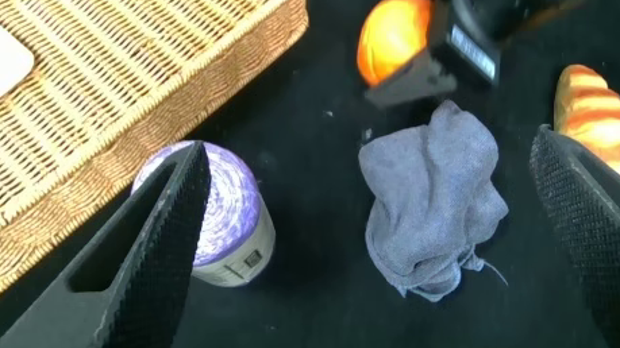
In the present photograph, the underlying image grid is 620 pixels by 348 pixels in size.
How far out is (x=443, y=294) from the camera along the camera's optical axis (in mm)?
297

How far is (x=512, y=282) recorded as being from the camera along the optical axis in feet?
1.014

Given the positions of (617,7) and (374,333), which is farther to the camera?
(617,7)

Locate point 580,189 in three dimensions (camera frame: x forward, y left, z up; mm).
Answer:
(94, -61, -4)

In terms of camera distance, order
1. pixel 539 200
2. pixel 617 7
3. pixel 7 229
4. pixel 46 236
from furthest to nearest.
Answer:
pixel 617 7 > pixel 539 200 > pixel 46 236 > pixel 7 229

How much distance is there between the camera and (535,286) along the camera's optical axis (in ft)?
1.011

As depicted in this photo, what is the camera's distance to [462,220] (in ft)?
0.883

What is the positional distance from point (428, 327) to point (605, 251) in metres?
0.231

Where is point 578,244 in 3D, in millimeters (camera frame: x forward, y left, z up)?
(96, -62, -16)

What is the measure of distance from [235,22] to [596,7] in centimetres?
34.1

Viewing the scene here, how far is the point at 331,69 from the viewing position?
1.195 feet

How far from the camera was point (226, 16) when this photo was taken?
14.58 inches

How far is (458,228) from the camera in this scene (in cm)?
26.7

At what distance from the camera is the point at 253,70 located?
35.0cm

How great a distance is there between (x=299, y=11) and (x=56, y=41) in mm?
200

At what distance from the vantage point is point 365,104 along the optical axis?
0.354 meters

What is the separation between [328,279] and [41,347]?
25.0cm

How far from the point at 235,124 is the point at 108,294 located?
277 millimetres

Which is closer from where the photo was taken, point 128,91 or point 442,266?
point 442,266

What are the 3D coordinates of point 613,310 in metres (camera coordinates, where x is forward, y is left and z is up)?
(0.085, -0.062, -0.028)

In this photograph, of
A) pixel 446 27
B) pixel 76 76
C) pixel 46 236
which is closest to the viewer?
pixel 446 27

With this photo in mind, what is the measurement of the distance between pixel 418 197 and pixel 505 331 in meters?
0.119

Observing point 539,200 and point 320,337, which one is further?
point 539,200
